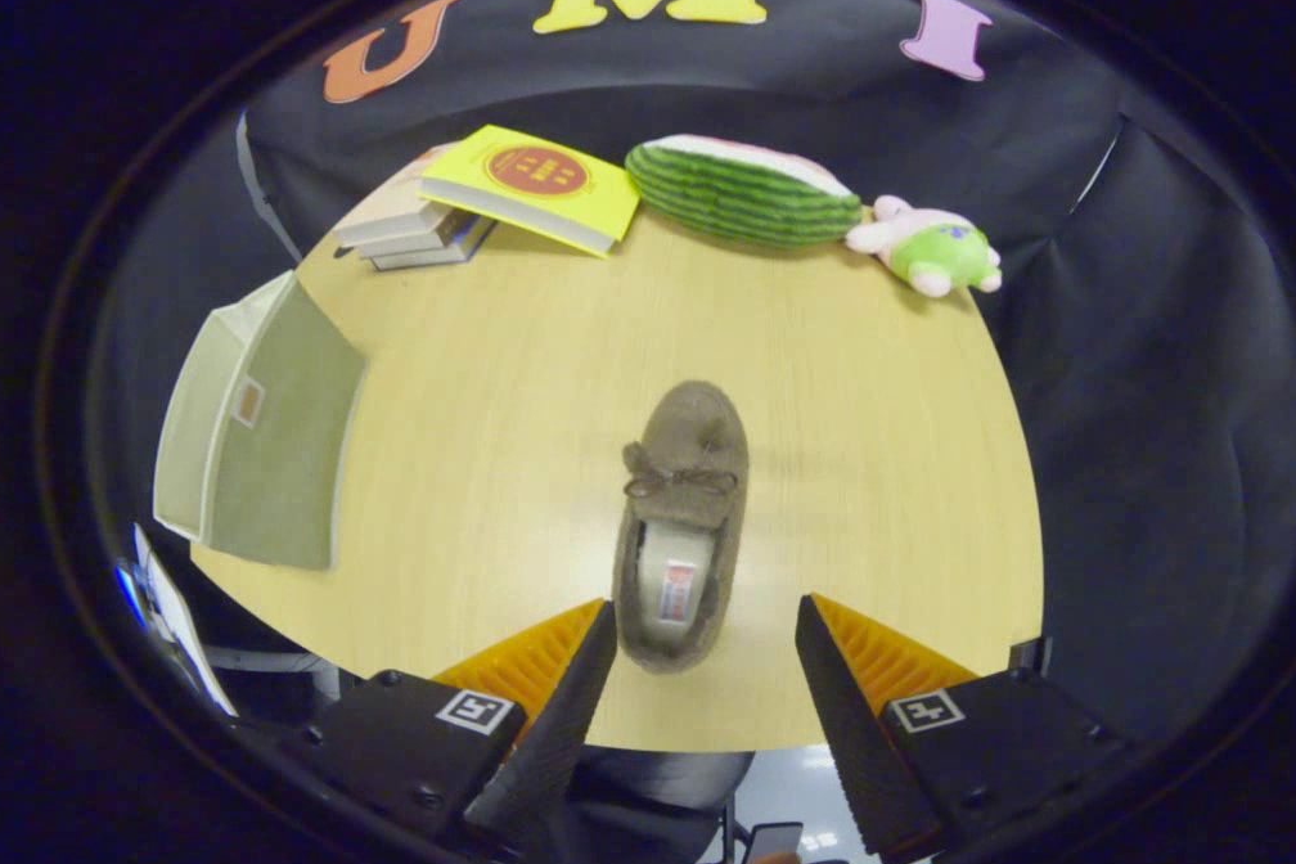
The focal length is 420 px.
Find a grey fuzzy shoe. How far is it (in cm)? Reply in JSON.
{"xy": [689, 458], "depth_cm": 26.1}
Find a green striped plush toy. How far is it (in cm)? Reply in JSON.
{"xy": [752, 194], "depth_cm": 35.7}
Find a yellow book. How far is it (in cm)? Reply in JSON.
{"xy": [507, 175], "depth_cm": 34.4}
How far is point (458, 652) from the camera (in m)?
0.257
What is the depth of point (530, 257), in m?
0.429
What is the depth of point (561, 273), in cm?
41.9
